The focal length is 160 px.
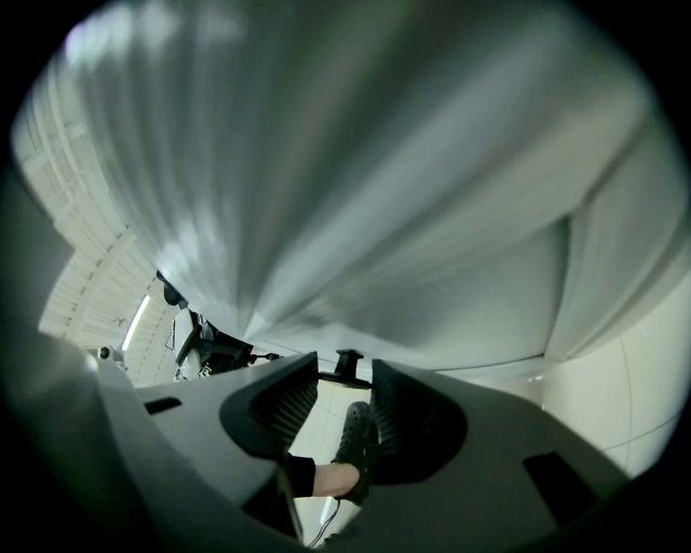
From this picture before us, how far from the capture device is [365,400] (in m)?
0.456

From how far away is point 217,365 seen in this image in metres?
0.679

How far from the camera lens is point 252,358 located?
93.9 cm

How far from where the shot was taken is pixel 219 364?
687 millimetres

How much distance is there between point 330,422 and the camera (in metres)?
0.524

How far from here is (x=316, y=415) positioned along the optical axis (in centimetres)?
61.1

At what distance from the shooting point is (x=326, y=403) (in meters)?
0.608

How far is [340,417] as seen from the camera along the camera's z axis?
50.3 centimetres

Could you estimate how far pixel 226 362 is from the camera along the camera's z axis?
70.7cm
